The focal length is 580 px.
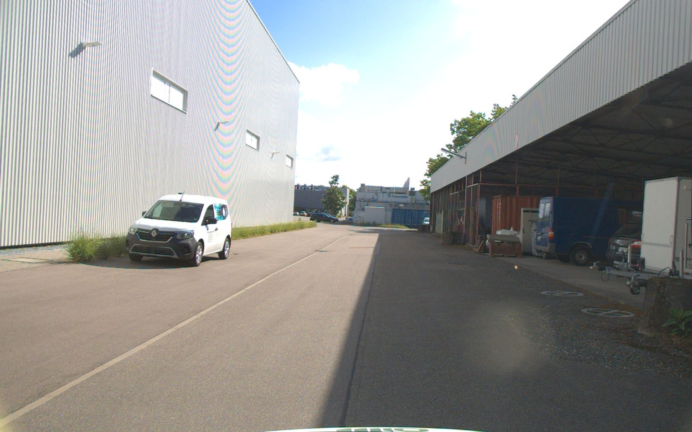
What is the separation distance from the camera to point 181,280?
41.2 ft

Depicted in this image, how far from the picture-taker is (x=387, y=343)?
23.0 ft

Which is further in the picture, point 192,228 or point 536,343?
point 192,228

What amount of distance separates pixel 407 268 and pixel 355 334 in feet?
32.1

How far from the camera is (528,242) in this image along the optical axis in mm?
24879

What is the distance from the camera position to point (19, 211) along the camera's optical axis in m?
15.3

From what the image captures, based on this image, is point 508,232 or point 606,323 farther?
point 508,232

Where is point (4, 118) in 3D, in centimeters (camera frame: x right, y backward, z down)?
(-869, -1456, -225)

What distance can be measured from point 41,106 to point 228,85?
746 inches

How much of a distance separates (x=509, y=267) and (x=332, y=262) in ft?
18.6

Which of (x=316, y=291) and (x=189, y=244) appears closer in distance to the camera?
(x=316, y=291)

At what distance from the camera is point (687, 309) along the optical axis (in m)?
7.37

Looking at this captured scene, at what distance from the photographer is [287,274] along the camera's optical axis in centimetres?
1491

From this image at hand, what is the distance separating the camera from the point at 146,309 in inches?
353

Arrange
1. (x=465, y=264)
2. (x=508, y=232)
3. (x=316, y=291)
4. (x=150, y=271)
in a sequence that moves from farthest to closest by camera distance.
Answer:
(x=508, y=232) → (x=465, y=264) → (x=150, y=271) → (x=316, y=291)

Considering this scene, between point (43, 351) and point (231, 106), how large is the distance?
3051 cm

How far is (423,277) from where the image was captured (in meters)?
14.6

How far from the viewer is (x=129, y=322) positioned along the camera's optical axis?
26.5 ft

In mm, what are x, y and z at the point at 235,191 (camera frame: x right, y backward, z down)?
(-7451, -37176, -1260)

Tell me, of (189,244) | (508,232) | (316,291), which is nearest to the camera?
(316,291)

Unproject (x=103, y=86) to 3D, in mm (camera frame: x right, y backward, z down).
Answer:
(-8301, -19508, -4038)

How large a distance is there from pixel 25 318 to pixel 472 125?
62138 mm

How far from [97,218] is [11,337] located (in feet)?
44.8
